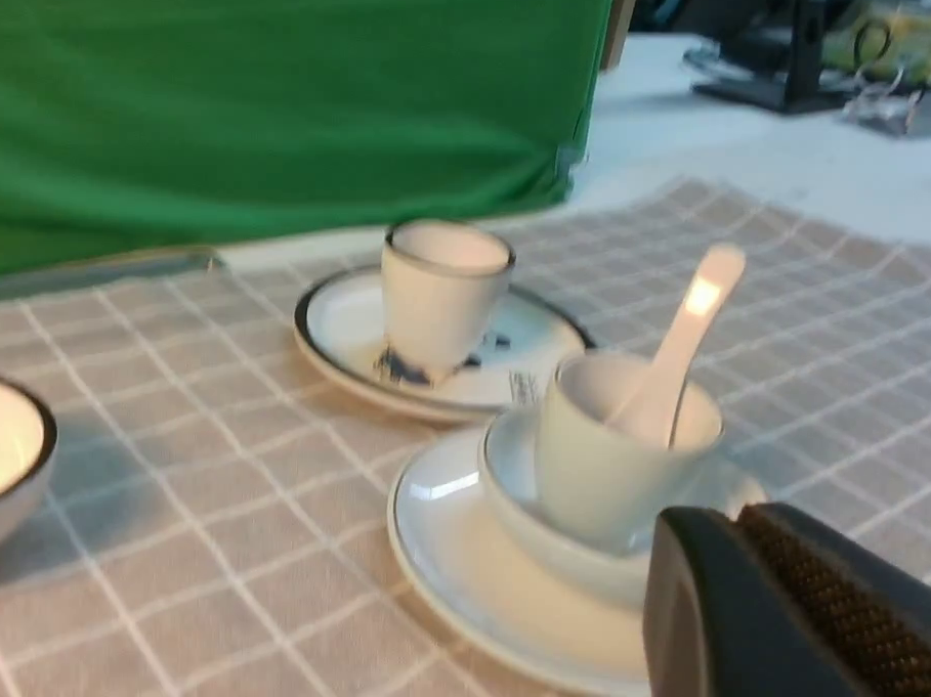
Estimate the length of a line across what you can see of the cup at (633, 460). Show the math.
Physical span ≈ 6.4 cm
Edge pixels: (540, 413), (684, 486)
Span in the image = √((684 - 540)² + (486 - 413)²) = 161 px
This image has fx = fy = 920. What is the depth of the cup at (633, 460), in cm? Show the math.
Distance from the camera = focal length · physical span / span in the image = 920 · 6.4 / 161 = 36.6 cm
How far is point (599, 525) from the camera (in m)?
0.392
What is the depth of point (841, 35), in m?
1.632
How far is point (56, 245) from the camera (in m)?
0.629
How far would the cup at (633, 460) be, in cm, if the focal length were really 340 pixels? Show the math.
Distance from the camera = focal length · physical span / span in the image = 340 · 6.4 / 161 = 13.5 cm
